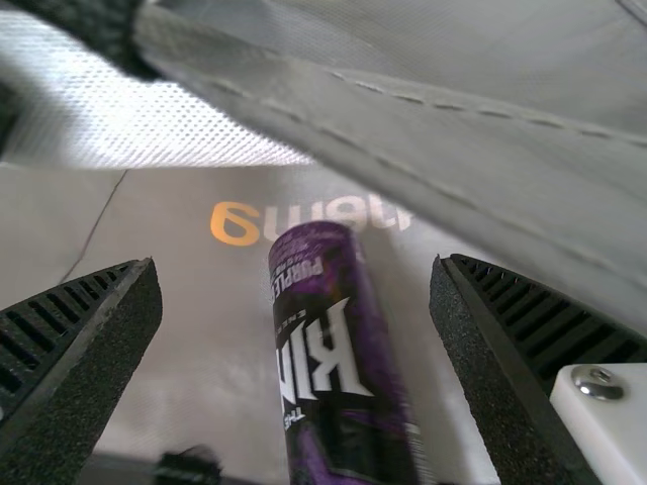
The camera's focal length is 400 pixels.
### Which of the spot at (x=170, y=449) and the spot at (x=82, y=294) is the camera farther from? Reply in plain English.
Of the spot at (x=170, y=449) and the spot at (x=82, y=294), the more remote from the camera is the spot at (x=170, y=449).

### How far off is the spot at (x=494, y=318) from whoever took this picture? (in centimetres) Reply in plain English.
From the lens, the spot at (x=494, y=318) is about 8.4 cm away.

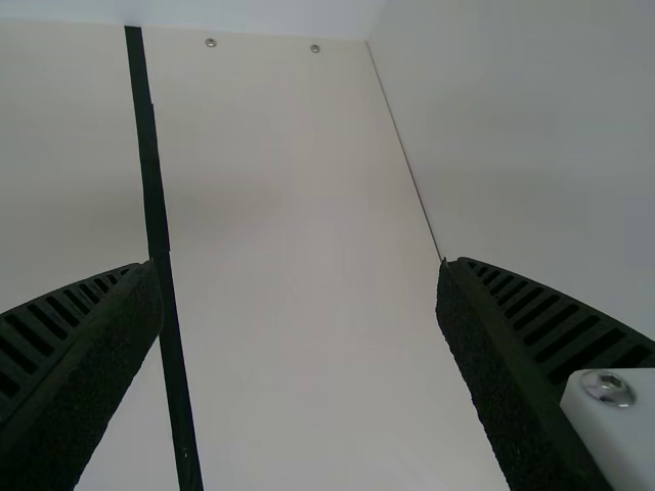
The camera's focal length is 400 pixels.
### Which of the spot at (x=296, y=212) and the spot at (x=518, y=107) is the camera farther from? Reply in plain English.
Of the spot at (x=296, y=212) and the spot at (x=518, y=107), the more remote from the camera is the spot at (x=296, y=212).

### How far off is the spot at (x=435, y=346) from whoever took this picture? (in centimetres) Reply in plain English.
From the lens, the spot at (x=435, y=346) is about 44.5 cm away.

